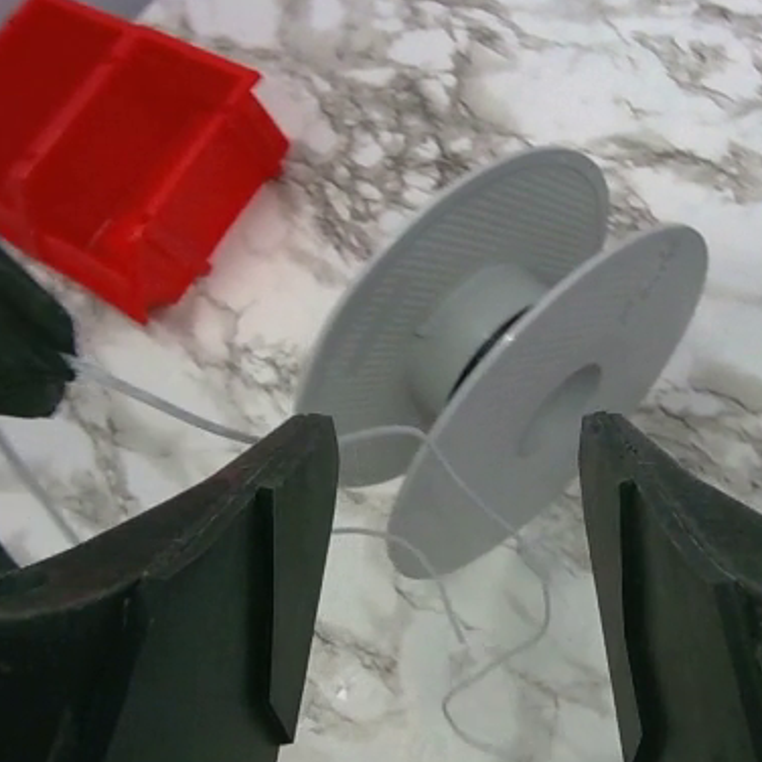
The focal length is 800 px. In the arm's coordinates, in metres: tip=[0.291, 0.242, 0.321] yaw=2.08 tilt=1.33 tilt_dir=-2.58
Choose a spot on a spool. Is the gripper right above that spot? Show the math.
Spool: at (550, 343)
Spot straight below the gripper: (603, 610)
Error right in the image ≈ 0.001 m
Error up in the image ≈ 0.076 m
Image right, in the arm's axes = (cos(yaw), sin(yaw)) = (cos(2.08), sin(2.08)) = (-0.487, 0.873)
Image up, in the arm's axes = (-sin(yaw), cos(yaw)) = (-0.873, -0.487)
Move = error right × image right + error up × image up = 0.001 × (-0.487, 0.873) + 0.076 × (-0.873, -0.487) = (-0.067, -0.036) m
Goal = tip + move = (0.291, 0.242) + (-0.067, -0.036) = (0.224, 0.206) m
Distance to move = √((-0.067)² + (-0.036)²) = 0.076 m
Lined up (within 0.02 m)? 0.076 ≥ 0.02, so no
